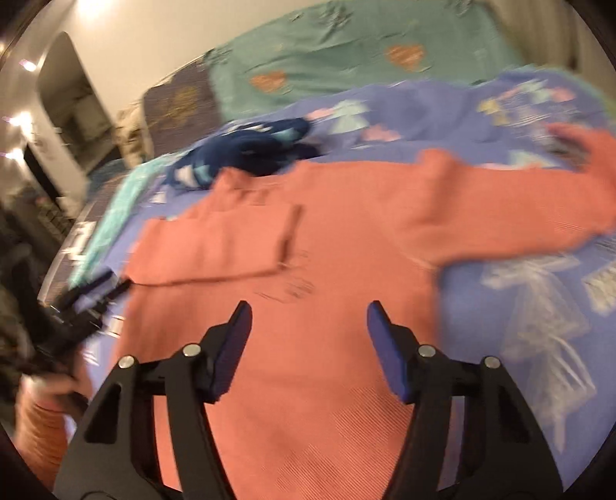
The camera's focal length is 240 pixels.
(1) Of the two, pixel (177, 327) and pixel (484, 134), which one is farther back?
Solution: Pixel (484, 134).
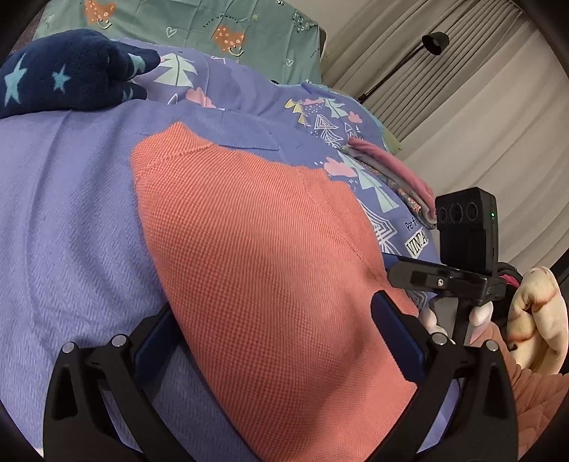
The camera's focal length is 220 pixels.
(2) Of the two, pixel (174, 102) and pixel (222, 276), which one is farther back?
Solution: Pixel (174, 102).
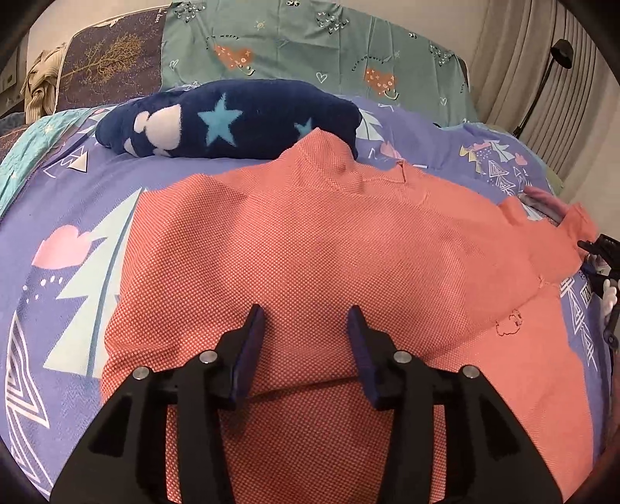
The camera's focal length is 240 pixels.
(3) Of the two, pixel (334, 428) and pixel (243, 258), which one is farther back?
Solution: Pixel (243, 258).
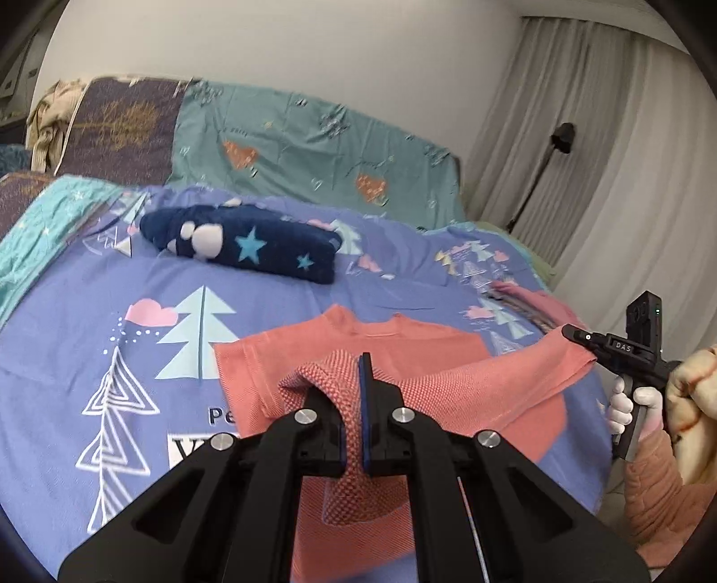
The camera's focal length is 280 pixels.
(4) Of the two, pixel (527, 301) and pixel (179, 450), which one is farther back?
Solution: Pixel (527, 301).
